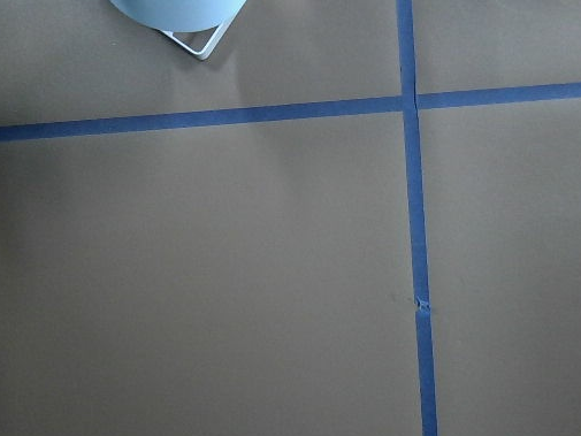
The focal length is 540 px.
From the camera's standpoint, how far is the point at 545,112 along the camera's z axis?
1.146ft

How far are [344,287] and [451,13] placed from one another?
19.2 cm

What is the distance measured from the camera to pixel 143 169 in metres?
0.355

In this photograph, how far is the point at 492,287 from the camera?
356 mm

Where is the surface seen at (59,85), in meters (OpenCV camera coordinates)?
(-0.154, -0.088, 0.353)

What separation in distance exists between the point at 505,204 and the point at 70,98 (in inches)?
11.64

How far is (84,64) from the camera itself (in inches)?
13.87

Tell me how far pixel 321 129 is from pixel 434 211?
0.301 ft

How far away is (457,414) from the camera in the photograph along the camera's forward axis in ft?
1.183

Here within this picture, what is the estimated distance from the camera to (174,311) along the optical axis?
360 mm

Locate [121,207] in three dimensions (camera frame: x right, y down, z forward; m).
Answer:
(-0.113, -0.007, 0.357)

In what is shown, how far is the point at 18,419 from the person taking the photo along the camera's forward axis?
1.199ft

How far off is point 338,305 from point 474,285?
0.091 m

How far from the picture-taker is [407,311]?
358 millimetres

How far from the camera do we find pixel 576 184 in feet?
1.153

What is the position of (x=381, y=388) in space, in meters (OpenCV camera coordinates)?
(0.061, 0.114, 0.361)

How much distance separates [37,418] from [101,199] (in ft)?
0.516

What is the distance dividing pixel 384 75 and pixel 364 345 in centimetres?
17.9
